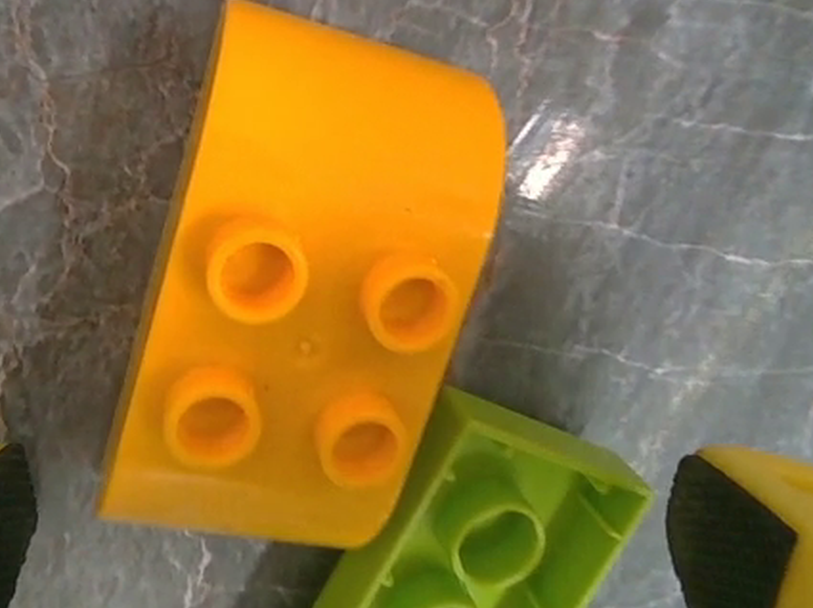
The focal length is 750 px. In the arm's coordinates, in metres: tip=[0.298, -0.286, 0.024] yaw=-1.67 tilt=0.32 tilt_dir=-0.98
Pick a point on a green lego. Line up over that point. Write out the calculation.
Green lego: pixel (477, 563)
Spot straight below the gripper: (352, 479)
Error right in the picture ≈ 0.017 m
Error up in the picture ≈ -0.015 m
Picture right, in the arm's axes = (cos(yaw), sin(yaw)) = (cos(-1.67), sin(-1.67)) = (-0.099, -0.995)
Picture up, in the arm's axes = (-sin(yaw), cos(yaw)) = (0.995, -0.099)
Move = error right × picture right + error up × picture up = 0.017 × (-0.099, -0.995) + (-0.015) × (0.995, -0.099) = (-0.017, -0.015) m
Goal = tip + move = (0.298, -0.286) + (-0.017, -0.015) = (0.281, -0.301) m
Distance to move = √((-0.017)² + (-0.015)²) = 0.023 m
Lined up before moving (within 0.02 m)? 0.023 ≥ 0.02, so no
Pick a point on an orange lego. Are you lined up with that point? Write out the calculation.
Orange lego: pixel (324, 352)
Spot straight below the gripper: (352, 479)
Error right in the picture ≈ -0.005 m
Error up in the picture ≈ 0.023 m
Picture right, in the arm's axes = (cos(yaw), sin(yaw)) = (cos(-1.67), sin(-1.67)) = (-0.099, -0.995)
Picture up, in the arm's axes = (-sin(yaw), cos(yaw)) = (0.995, -0.099)
Move = error right × picture right + error up × picture up = -0.005 × (-0.099, -0.995) + 0.023 × (0.995, -0.099) = (0.023, 0.003) m
Goal = tip + move = (0.298, -0.286) + (0.023, 0.003) = (0.321, -0.283) m
Distance to move = √(0.023² + 0.003²) = 0.023 m
Lined up (within 0.02 m)? 0.023 ≥ 0.02, so no
